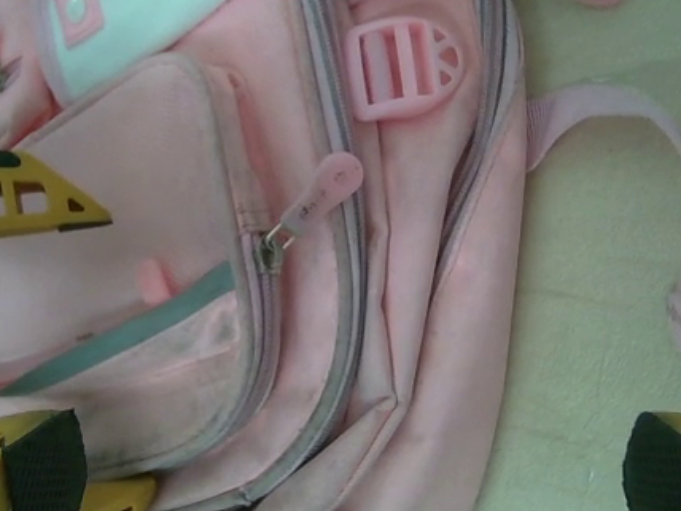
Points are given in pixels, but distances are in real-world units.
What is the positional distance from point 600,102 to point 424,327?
0.294ft

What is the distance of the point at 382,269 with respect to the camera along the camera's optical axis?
201 mm

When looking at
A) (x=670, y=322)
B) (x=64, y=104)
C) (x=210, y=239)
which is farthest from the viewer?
(x=64, y=104)

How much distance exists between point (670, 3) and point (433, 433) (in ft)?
0.483

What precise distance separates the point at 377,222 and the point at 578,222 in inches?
2.49

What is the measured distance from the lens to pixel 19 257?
0.279 meters

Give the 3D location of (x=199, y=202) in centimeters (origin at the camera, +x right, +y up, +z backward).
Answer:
(-4.8, 1.8, -21.5)

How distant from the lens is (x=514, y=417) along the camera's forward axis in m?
0.207

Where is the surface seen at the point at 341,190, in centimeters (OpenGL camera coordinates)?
(0.0, 2.0, -19.4)

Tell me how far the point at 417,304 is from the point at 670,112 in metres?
0.095

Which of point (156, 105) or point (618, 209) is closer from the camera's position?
point (618, 209)

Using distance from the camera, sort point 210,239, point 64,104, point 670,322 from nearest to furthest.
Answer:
point 670,322
point 210,239
point 64,104

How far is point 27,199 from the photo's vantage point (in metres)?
0.228

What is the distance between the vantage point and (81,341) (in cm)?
24.7

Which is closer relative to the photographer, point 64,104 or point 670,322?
point 670,322

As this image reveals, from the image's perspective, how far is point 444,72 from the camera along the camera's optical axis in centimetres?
20.3

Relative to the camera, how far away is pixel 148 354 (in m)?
0.220

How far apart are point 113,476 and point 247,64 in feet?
0.516

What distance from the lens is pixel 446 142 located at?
20.1 centimetres

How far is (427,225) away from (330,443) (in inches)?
2.98

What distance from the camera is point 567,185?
0.198 meters

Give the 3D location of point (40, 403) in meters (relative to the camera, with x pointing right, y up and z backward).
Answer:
(-0.121, -0.059, -0.257)

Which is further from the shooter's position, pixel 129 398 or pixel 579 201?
pixel 129 398
